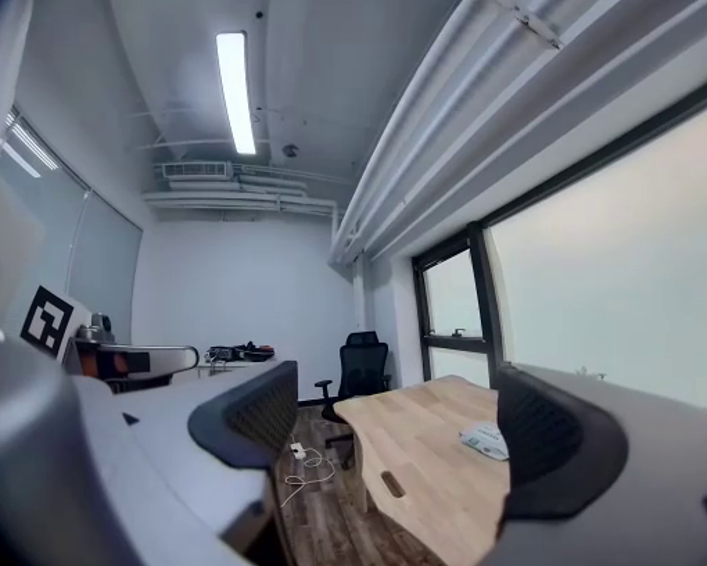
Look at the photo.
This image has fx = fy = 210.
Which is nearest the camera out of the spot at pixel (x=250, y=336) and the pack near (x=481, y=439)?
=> The pack near (x=481, y=439)
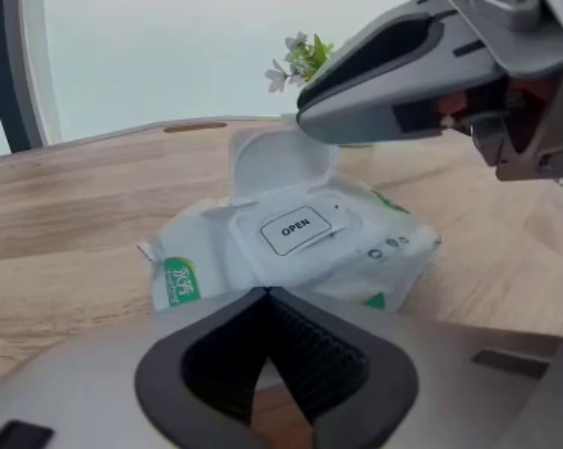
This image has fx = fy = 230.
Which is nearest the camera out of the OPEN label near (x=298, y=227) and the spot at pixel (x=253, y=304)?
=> The spot at pixel (x=253, y=304)
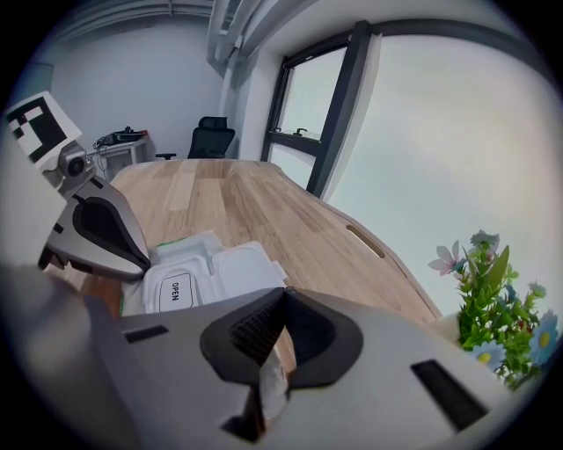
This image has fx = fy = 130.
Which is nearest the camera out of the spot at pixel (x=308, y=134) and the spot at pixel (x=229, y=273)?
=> The spot at pixel (x=229, y=273)
